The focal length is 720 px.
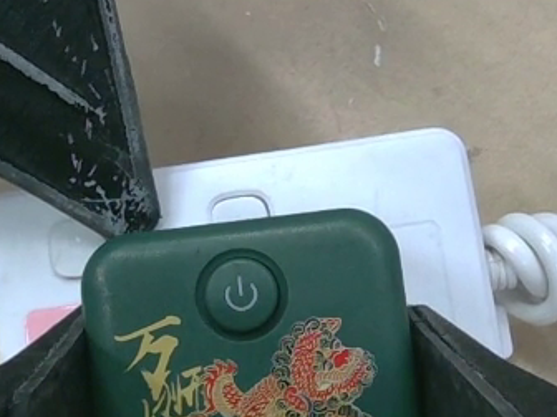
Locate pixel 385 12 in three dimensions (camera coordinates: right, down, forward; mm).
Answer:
(42, -77, 281)

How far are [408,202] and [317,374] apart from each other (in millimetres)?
71

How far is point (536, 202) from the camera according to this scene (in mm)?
246

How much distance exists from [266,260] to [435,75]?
16.8 cm

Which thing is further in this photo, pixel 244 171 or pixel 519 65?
pixel 519 65

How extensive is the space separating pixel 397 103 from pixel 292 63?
4.3cm

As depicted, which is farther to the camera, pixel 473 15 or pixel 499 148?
pixel 473 15

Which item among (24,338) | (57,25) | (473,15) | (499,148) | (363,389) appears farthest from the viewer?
(473,15)

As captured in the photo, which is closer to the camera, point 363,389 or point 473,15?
point 363,389

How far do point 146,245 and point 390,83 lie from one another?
0.167 m

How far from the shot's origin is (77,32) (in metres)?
0.156

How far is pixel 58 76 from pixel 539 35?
0.625 ft

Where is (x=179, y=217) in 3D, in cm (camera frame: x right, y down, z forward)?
(-2.5, 0.2, 18.3)

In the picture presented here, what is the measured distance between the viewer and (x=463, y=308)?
17.7cm

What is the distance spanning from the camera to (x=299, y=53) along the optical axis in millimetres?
276

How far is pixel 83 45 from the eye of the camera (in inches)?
6.20

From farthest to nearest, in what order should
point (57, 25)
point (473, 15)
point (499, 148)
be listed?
1. point (473, 15)
2. point (499, 148)
3. point (57, 25)

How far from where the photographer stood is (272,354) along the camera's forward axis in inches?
4.76

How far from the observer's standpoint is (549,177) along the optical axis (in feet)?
0.818

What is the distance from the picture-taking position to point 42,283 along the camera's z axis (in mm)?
181

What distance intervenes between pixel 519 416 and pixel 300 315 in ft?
0.143

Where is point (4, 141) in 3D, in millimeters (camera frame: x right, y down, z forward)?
(-61, -15, 158)

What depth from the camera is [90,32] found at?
0.157m
